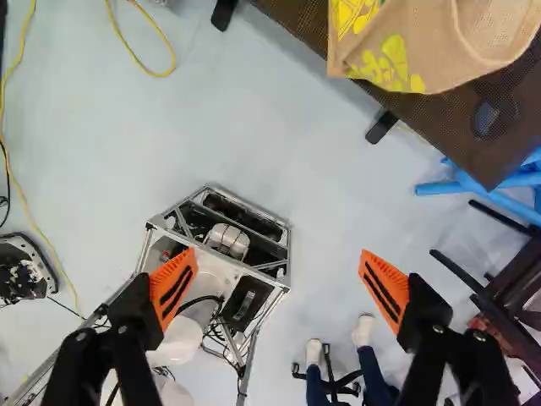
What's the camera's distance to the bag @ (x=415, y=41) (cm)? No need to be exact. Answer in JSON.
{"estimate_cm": 18}

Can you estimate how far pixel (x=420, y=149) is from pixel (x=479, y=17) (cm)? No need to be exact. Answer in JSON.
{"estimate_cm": 106}

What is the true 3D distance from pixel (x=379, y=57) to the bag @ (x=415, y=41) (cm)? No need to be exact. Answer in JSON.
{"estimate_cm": 7}

